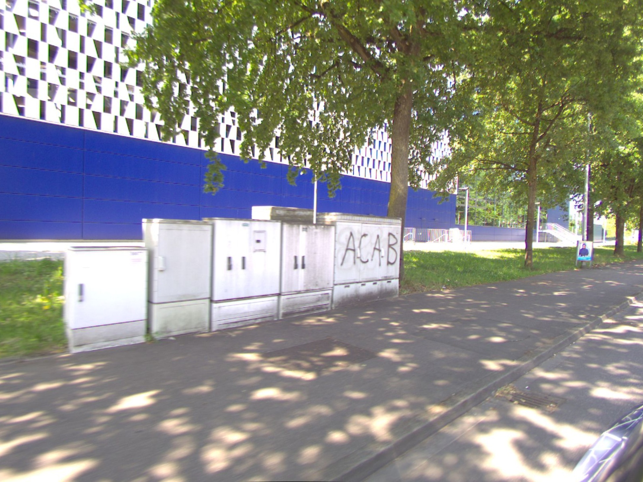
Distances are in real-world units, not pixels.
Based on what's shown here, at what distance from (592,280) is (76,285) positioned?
580 inches

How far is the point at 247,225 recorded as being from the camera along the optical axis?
5.54 metres

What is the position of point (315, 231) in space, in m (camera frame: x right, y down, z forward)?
(-0.11, -0.14, 6.51)

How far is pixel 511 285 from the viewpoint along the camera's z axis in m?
11.4

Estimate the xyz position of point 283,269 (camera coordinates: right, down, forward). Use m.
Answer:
(-0.60, 0.42, 6.09)

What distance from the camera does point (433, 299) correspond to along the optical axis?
832 cm

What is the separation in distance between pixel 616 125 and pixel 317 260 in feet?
42.6

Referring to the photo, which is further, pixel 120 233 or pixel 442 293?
pixel 120 233

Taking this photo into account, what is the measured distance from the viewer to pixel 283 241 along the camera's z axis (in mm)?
6091

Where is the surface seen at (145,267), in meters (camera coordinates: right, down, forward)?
(-2.20, 0.32, 4.84)

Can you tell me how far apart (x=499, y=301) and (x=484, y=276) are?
15.7ft

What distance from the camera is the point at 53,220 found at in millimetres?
16104

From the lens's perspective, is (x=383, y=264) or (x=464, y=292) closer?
(x=383, y=264)

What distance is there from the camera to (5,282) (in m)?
6.96

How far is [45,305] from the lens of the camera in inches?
159

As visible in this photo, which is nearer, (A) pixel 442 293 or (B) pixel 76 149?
(A) pixel 442 293

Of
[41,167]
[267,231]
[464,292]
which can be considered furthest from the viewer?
[41,167]

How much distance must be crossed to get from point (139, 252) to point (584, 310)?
315 inches

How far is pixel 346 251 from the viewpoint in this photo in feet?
23.3

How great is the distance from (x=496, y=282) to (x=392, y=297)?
5249mm

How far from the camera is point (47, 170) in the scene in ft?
52.0

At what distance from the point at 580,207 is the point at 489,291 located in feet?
50.8

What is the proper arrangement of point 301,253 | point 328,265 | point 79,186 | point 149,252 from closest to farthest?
1. point 149,252
2. point 301,253
3. point 328,265
4. point 79,186
